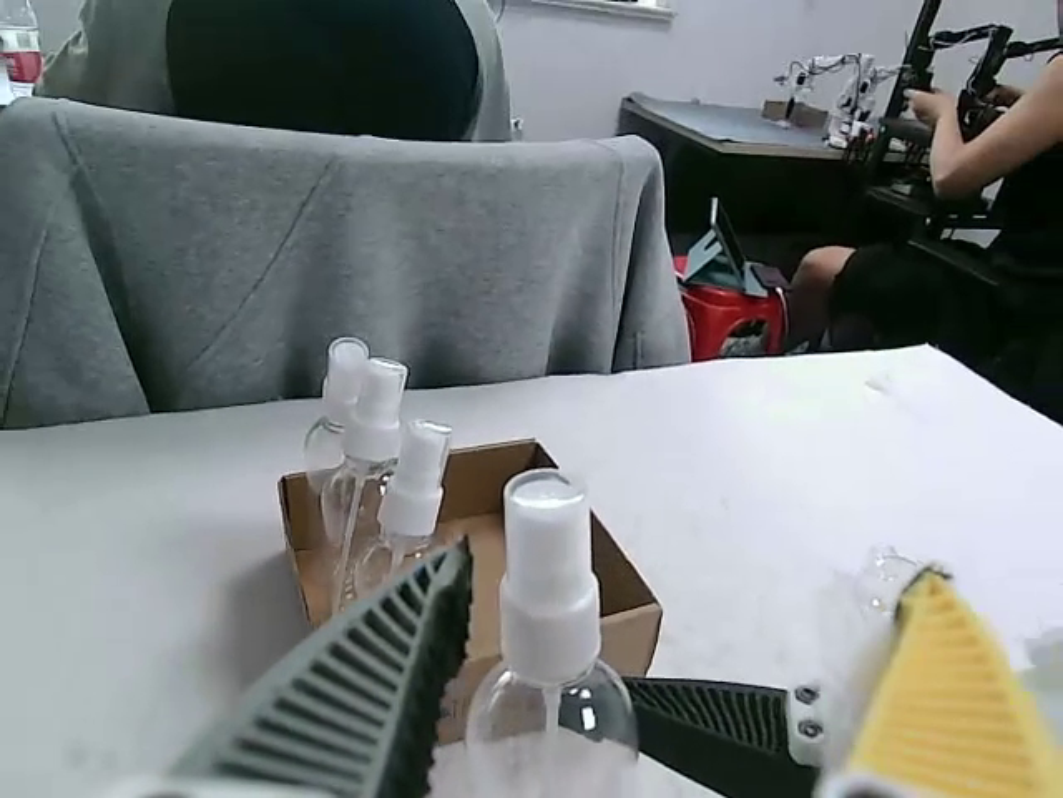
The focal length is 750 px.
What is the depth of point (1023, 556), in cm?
50.8
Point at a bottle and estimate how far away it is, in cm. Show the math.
Location: (411, 502)
Edge pixels: (383, 504), (436, 523)
Span in pixels = √((436 - 383)² + (523 - 504)²) = 56 px
Physical span ≈ 2.3 cm
Distance = focal length × physical span / span in pixels = 750 × 2.3 / 56 = 30.8 cm
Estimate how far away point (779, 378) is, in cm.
70.8
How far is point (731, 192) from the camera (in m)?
2.400
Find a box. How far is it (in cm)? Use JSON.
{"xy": [477, 472], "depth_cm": 47.0}
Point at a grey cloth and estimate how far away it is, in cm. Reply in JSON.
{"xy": [186, 261], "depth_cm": 54.1}
